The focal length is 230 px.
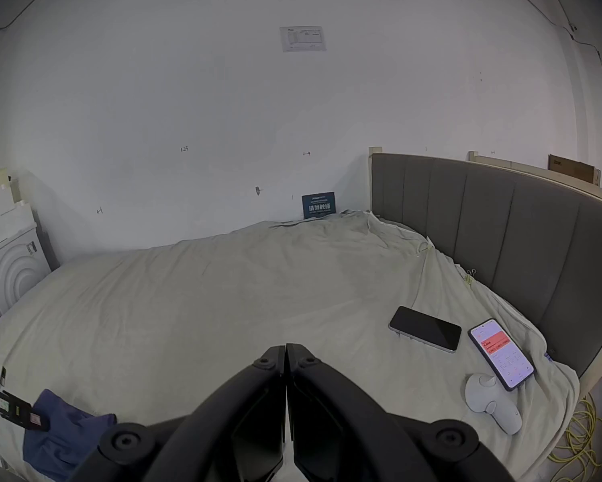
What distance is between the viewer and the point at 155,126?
0.919 meters

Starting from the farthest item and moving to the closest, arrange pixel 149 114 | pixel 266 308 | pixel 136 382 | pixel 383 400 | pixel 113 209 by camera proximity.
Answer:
pixel 113 209 > pixel 149 114 > pixel 266 308 > pixel 136 382 > pixel 383 400

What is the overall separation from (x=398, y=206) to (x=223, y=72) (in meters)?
1.036

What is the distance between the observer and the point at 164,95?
869mm

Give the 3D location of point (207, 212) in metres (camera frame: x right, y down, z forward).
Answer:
(-0.491, -0.153, 1.130)

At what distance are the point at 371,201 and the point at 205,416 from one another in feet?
3.860

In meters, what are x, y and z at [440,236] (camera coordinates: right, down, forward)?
(0.430, -0.015, 0.620)

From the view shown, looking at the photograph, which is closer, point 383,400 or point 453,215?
point 383,400

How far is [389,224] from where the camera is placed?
0.859m

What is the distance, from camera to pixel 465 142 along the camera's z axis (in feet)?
3.914

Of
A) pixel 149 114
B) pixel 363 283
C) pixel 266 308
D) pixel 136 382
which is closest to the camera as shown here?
pixel 136 382

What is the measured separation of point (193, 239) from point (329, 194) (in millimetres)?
759

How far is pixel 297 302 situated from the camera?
541 mm

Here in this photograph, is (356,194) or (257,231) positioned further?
(356,194)

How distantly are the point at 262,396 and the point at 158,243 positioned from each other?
52.52 inches

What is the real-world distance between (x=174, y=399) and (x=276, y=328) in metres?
0.258

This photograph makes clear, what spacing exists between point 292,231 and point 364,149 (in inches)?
24.06

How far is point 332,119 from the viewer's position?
1.066 m

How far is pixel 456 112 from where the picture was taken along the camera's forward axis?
111.1cm

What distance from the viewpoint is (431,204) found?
0.651m

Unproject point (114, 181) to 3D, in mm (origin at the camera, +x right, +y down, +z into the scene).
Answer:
(-1038, -346, 965)

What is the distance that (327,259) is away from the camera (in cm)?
71.1

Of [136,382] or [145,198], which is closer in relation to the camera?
[136,382]
